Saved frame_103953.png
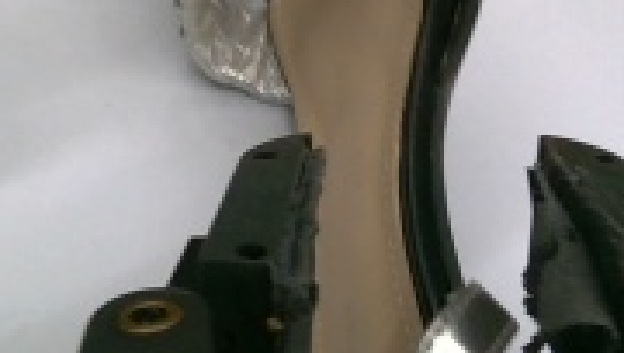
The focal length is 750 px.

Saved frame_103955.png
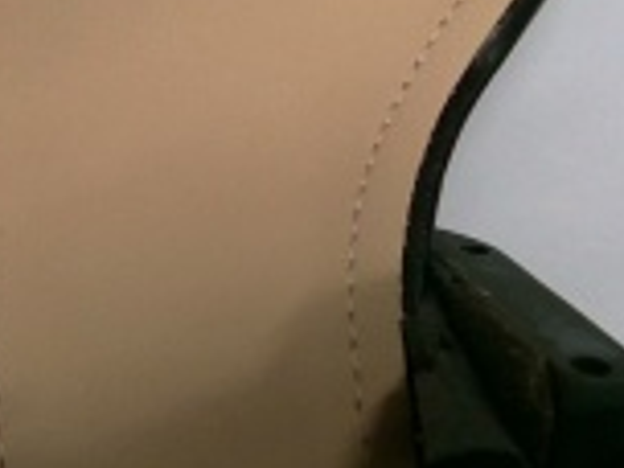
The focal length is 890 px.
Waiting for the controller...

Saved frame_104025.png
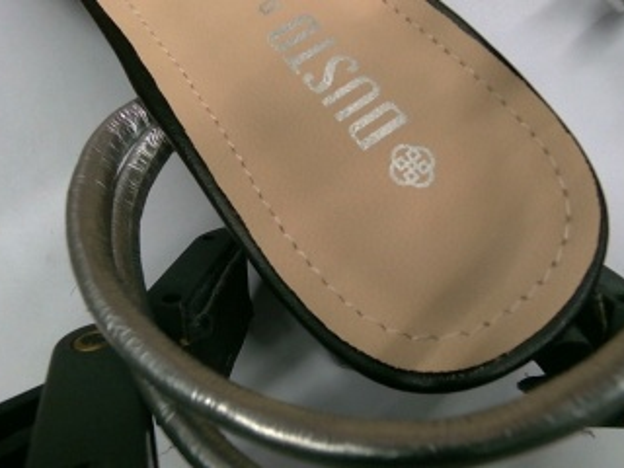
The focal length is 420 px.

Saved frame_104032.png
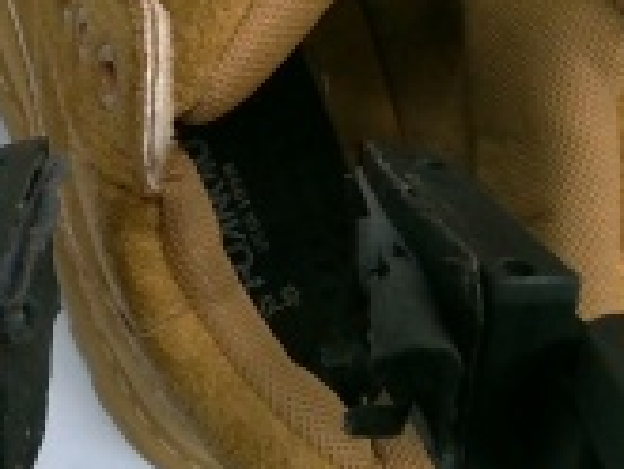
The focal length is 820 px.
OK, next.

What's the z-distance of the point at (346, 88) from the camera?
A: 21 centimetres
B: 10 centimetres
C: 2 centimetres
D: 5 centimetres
A
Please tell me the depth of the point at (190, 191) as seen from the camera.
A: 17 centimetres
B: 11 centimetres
B
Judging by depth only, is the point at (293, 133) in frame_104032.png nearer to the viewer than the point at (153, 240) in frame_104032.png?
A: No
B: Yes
A
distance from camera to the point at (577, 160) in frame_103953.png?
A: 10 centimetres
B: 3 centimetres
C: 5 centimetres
A
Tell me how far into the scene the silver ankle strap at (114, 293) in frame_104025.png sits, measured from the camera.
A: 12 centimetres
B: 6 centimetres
B
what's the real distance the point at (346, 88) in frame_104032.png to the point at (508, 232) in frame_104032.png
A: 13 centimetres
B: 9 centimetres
A
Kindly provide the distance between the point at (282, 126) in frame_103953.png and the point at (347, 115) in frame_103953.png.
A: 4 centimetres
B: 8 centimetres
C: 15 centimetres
A
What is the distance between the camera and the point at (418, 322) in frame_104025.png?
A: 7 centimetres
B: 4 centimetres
A
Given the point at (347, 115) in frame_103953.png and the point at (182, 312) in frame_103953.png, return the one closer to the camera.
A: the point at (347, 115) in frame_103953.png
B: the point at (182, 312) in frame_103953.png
B
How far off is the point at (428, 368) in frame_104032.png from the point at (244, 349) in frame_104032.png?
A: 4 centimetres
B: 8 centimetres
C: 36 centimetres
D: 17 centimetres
A
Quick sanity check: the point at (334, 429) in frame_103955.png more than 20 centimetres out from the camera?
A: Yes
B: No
B
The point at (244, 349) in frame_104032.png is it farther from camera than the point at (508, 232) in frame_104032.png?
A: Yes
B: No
A
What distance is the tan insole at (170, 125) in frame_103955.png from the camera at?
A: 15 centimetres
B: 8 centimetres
B
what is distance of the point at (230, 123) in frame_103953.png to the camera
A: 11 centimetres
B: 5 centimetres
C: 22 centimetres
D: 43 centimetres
C
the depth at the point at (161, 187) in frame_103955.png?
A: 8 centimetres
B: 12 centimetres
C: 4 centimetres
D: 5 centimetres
A
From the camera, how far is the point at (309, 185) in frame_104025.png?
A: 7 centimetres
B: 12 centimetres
A
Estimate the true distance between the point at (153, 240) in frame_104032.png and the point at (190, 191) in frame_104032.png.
1 centimetre.
